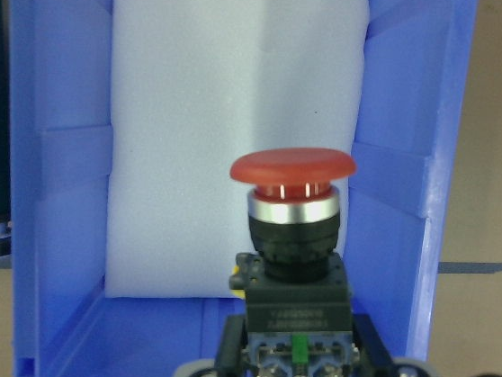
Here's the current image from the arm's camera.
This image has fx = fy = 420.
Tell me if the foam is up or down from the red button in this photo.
up
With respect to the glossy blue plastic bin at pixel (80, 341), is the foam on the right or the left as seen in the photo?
right
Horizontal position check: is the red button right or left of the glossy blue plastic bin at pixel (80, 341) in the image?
right
